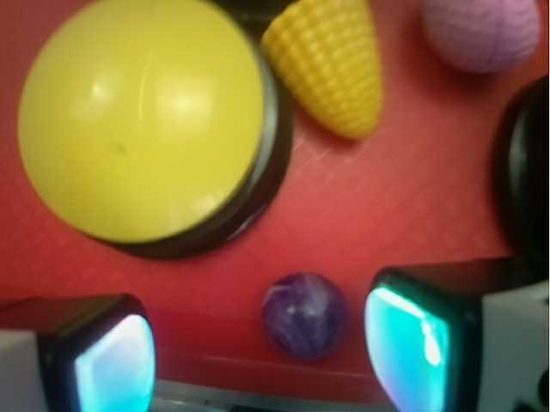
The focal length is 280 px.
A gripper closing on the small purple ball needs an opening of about 2.5 centimeters.
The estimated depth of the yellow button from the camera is 6.7 centimeters.
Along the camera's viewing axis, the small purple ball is 7.8 centimeters out.
